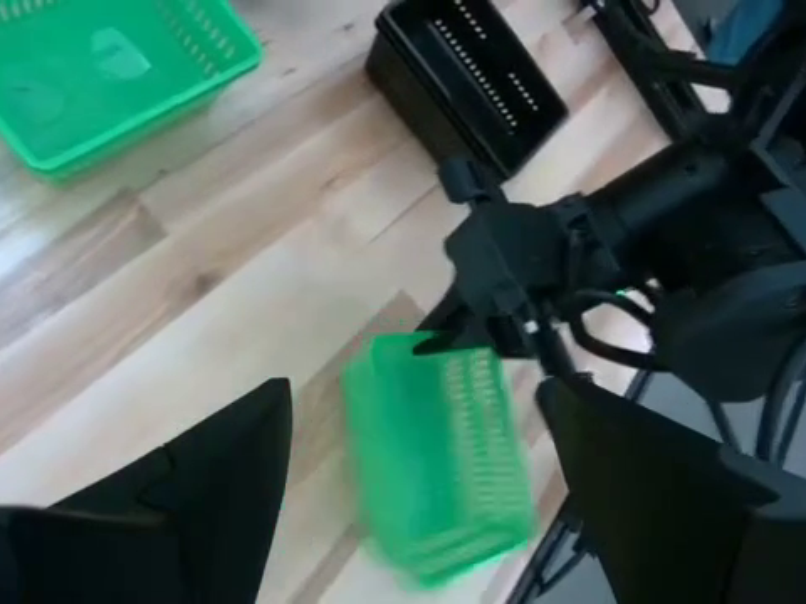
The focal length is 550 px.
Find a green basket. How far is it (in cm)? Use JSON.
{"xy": [445, 505], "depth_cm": 40.1}
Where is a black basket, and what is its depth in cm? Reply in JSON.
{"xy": [454, 69], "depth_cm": 49.2}
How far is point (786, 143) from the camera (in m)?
0.23
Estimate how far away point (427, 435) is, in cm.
40.3
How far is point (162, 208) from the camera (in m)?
0.35
